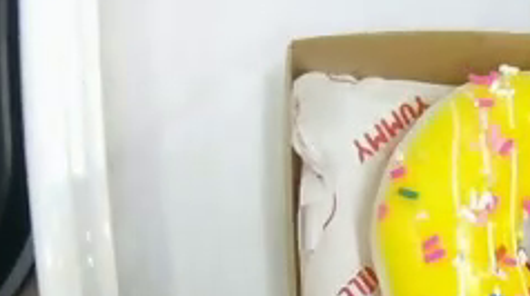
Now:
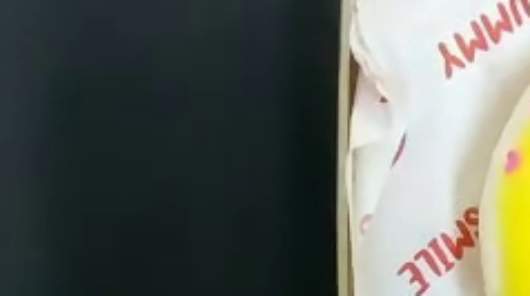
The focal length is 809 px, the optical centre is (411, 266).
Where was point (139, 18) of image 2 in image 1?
out of view
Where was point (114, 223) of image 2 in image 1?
out of view
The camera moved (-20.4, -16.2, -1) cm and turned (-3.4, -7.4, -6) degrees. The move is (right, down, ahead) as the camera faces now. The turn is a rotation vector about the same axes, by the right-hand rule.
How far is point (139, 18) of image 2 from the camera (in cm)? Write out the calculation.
Same point in image 1: out of view, so can't triangulate
Depth by eye ≈ 13.4 cm
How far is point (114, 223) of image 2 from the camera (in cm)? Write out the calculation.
Same point in image 1: out of view, so can't triangulate
Depth by eye ≈ 14.1 cm
